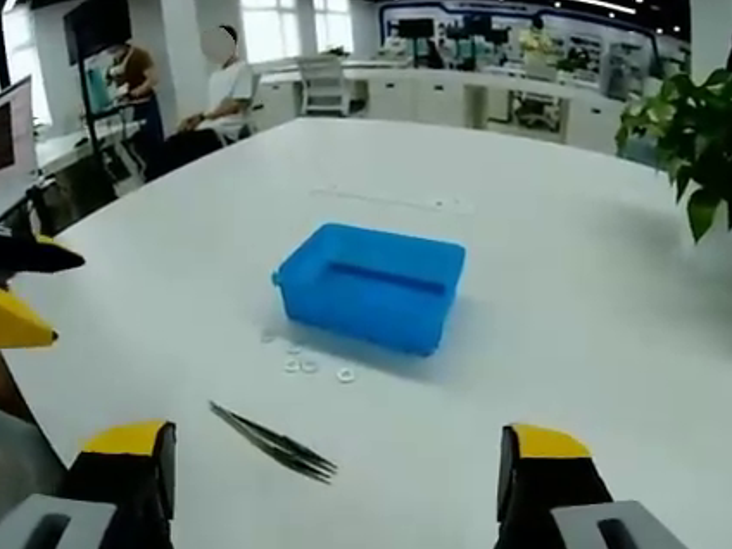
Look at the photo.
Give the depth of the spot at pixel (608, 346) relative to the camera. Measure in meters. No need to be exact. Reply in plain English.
Looking through the camera, the spot at pixel (608, 346) is about 0.32 meters away.

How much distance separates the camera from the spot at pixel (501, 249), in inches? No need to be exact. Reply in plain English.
From the viewpoint of this photo, the spot at pixel (501, 249) is 19 inches away.

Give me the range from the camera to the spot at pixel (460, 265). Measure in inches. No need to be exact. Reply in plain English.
The spot at pixel (460, 265) is at a depth of 14 inches.

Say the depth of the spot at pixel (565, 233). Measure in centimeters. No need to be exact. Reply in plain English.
The spot at pixel (565, 233) is at a depth of 51 centimeters.

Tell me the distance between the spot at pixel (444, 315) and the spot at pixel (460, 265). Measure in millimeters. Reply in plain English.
The distance from the spot at pixel (444, 315) to the spot at pixel (460, 265) is 85 millimeters.

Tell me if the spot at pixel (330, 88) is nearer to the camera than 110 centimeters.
nope

